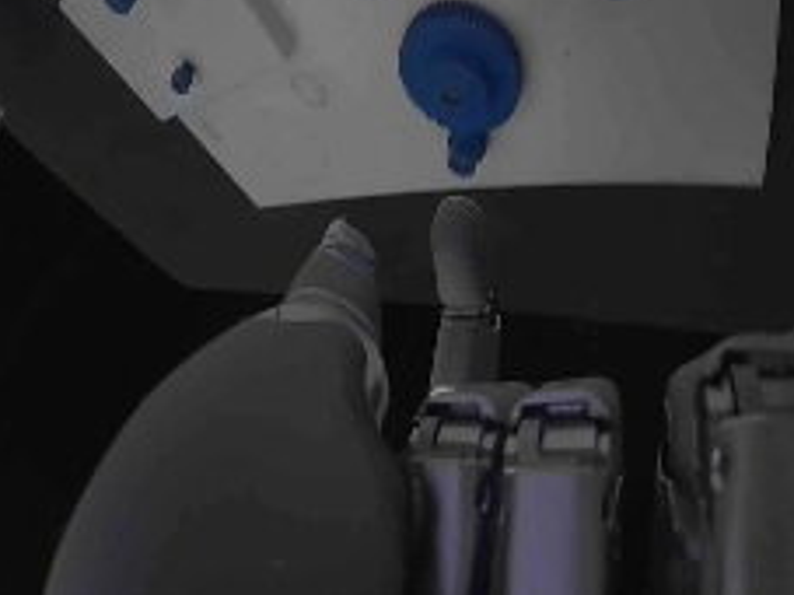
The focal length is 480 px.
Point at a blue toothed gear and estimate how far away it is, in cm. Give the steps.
Position in the image: (459, 64)
Edge pixels: (425, 8), (495, 125)
Size in the image = sqrt((495 - 425)**2 + (125 - 8)**2) = 136 px
Actual size ~ 5.7 cm
Depth = focal length * actual size / size in the image = 480 * 5.7 / 136 = 20.1 cm
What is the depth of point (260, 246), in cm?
47.9
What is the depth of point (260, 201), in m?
0.400
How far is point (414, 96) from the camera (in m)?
0.224
